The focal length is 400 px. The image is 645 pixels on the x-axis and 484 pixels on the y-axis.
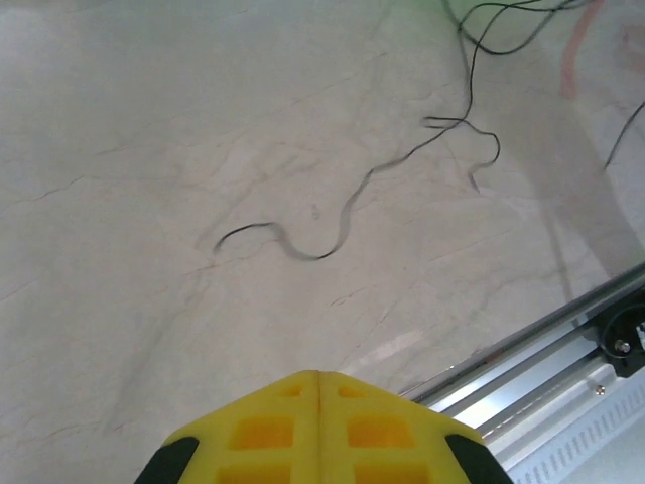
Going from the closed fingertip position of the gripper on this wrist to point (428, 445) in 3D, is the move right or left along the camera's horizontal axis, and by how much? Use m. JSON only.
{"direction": "right", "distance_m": 0.017}

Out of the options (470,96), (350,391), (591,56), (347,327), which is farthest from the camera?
(591,56)

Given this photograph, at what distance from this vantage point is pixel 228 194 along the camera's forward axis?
0.290m

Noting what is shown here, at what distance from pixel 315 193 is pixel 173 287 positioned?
127 mm

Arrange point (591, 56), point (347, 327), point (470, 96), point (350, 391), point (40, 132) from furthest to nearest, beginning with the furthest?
point (591, 56) → point (470, 96) → point (347, 327) → point (40, 132) → point (350, 391)

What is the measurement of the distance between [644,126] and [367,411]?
0.567m

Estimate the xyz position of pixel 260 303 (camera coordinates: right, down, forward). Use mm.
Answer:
(-41, 44, 291)

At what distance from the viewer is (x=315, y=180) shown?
315mm

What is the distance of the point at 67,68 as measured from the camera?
26.1cm

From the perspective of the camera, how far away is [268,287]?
0.294m

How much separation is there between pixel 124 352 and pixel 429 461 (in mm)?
250

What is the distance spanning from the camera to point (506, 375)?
1.182ft

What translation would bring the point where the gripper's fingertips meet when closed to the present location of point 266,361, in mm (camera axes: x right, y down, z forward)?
(-37, 51, 196)

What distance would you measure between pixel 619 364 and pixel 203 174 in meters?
0.445

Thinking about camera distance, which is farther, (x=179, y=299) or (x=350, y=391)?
(x=179, y=299)

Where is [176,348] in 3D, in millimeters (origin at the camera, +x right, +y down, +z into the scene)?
(-96, 72, 269)

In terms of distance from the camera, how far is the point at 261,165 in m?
0.301

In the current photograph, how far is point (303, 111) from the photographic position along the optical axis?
12.45 inches

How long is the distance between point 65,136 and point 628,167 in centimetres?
55.3

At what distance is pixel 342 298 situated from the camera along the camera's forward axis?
0.313 m

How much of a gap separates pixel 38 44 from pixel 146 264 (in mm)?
159

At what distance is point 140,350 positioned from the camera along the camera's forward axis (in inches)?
10.30

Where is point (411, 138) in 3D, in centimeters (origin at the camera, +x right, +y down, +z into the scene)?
(8.4, -9.2, 34.9)

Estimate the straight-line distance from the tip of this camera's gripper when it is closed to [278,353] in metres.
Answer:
0.207

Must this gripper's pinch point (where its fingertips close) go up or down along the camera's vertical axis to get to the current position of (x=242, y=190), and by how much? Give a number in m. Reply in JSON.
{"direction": "up", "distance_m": 0.075}

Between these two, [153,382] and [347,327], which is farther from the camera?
[347,327]

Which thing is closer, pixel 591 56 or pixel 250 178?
pixel 250 178
